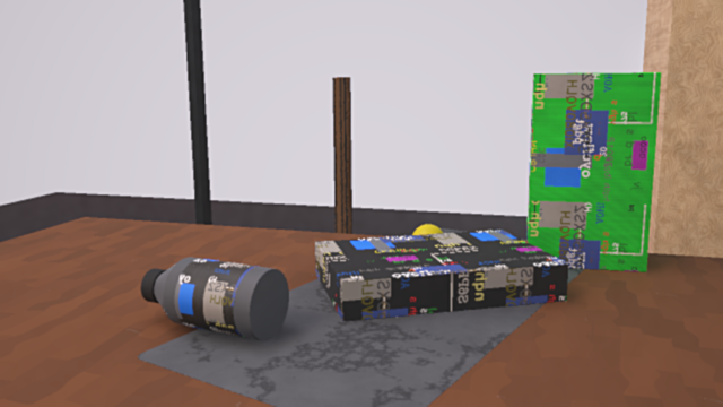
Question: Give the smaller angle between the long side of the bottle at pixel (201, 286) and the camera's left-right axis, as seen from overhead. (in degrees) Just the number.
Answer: 26

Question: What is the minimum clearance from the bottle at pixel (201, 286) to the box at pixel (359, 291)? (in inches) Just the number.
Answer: 1.8

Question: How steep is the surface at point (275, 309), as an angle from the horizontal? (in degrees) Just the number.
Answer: 90

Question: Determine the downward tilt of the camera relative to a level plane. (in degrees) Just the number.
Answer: 11

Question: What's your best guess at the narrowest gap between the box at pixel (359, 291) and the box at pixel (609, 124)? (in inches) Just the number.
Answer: 0.7

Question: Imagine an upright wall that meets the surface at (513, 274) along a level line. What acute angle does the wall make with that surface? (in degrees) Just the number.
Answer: 2

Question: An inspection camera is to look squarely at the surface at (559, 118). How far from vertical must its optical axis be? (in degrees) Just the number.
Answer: 90

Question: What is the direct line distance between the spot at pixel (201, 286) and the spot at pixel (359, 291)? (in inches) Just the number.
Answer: 5.3

